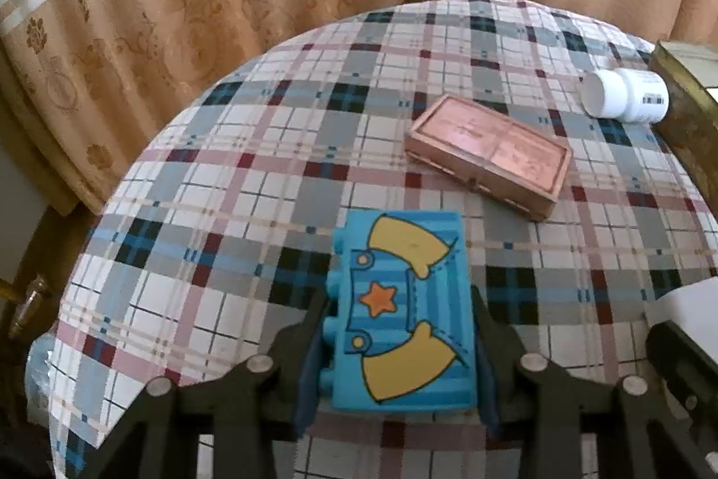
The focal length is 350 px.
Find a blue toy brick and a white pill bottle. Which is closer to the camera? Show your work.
Blue toy brick: pixel (401, 333), depth ≈ 9.0 cm
White pill bottle: pixel (635, 96), depth ≈ 16.4 cm
Depths: 9.0 < 16.4
Closer: blue toy brick
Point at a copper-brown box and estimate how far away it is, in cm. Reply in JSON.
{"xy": [493, 153], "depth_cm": 14.7}
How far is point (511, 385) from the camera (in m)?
0.072
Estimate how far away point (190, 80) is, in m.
0.436
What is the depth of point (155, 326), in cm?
11.0
